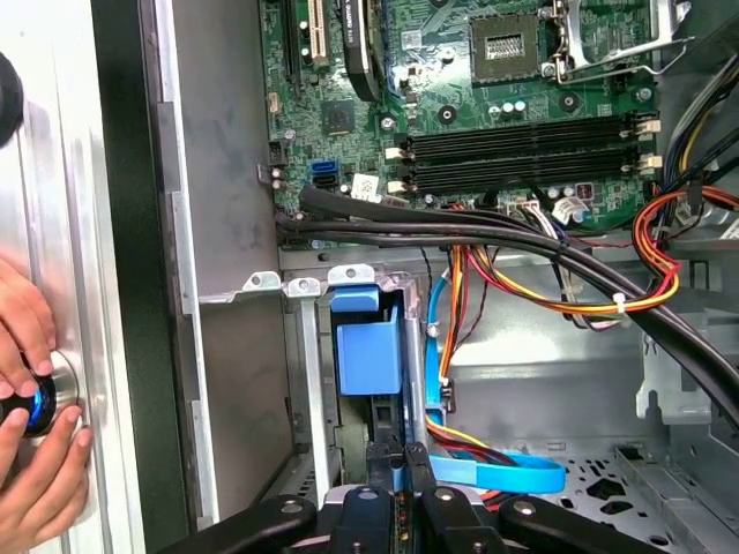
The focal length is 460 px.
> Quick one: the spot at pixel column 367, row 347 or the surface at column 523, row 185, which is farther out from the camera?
surface at column 523, row 185
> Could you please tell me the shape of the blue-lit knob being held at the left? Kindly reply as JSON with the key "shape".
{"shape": "round"}
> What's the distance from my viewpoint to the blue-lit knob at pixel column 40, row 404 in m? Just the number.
0.34
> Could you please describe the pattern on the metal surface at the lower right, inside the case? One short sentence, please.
The metal surface has a pattern of cut-out holes.
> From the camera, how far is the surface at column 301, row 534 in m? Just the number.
0.10
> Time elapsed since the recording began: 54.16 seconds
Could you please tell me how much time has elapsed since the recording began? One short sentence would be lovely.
54.16 seconds have elapsed since the recording began.
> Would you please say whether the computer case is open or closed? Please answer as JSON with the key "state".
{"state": "open"}
